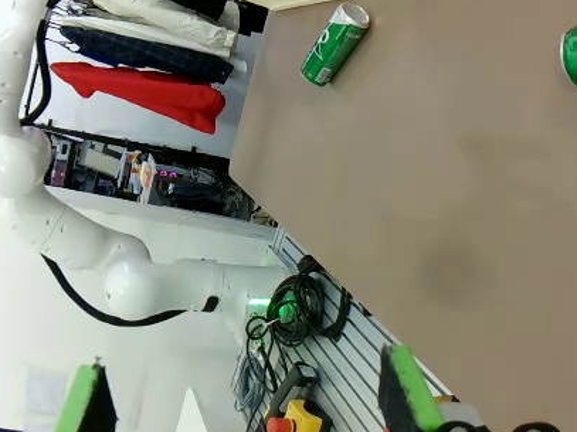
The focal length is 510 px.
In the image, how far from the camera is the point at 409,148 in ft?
1.926

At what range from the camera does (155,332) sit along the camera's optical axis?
2.241 m

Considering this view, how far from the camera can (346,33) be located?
2.285ft

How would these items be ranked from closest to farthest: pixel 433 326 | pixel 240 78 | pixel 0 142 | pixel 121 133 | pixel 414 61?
pixel 433 326 < pixel 414 61 < pixel 0 142 < pixel 240 78 < pixel 121 133

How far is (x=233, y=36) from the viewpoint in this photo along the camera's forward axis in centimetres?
198.9

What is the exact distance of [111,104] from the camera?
2646 millimetres

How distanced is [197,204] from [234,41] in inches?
83.80

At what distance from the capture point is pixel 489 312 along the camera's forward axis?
43.4 cm

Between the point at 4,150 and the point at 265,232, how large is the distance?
66.82 inches

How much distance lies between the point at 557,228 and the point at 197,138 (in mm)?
2645

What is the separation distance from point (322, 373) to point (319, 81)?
531mm

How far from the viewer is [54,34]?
207.9cm

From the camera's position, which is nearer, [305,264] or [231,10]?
[305,264]

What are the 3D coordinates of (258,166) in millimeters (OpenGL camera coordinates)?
(-60, 101, -1031)

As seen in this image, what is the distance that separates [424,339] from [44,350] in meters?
2.024

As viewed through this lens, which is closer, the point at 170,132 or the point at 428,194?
the point at 428,194

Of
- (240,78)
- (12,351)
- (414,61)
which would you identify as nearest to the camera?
(414,61)

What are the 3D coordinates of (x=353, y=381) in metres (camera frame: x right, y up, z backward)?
(0.114, -0.285, -0.844)

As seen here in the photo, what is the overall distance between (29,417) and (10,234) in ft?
3.011

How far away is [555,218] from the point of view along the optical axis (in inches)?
15.18

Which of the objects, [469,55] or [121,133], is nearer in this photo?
[469,55]

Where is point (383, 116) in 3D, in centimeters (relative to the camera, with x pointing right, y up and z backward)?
(12.4, 12.8, -64.4)

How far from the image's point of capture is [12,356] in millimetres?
1984
